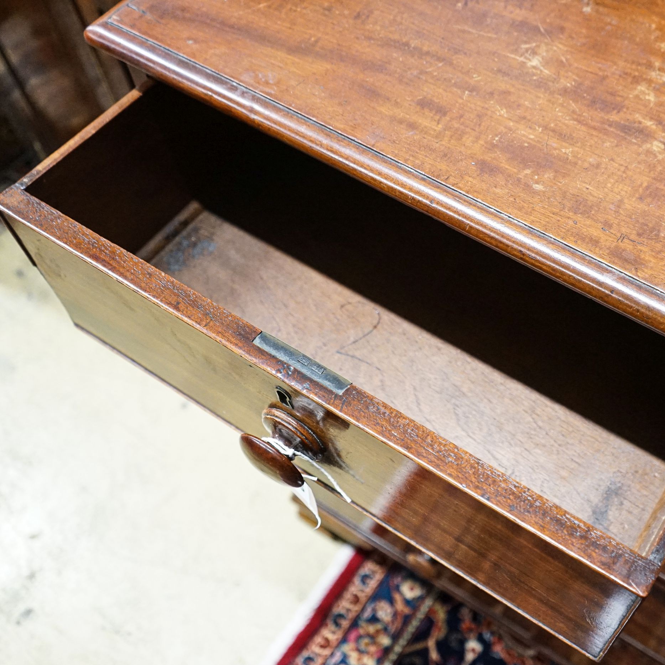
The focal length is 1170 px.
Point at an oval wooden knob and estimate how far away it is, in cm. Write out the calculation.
Position in the image: (270, 460)
Edges: (241, 438), (302, 484)
Size in pixels = sqrt((302 - 241)**2 + (484 - 438)**2) = 76 px
True size ~ 5.0 cm
Distance from the camera = focal length * true size / size in pixels = 1170 * 5.0 / 76 = 77.0 cm
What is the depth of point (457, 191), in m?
0.716
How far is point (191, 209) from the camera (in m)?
0.960
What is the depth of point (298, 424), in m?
0.736
